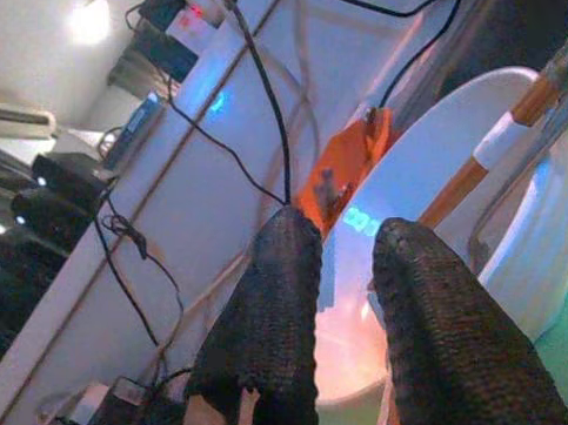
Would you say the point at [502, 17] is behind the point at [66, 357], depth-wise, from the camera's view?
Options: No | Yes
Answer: No
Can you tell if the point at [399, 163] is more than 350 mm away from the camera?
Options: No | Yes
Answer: No
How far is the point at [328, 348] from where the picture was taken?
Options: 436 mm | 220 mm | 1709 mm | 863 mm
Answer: 220 mm
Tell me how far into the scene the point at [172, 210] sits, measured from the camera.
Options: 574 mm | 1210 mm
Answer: 574 mm
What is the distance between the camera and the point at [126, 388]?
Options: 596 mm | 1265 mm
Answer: 596 mm
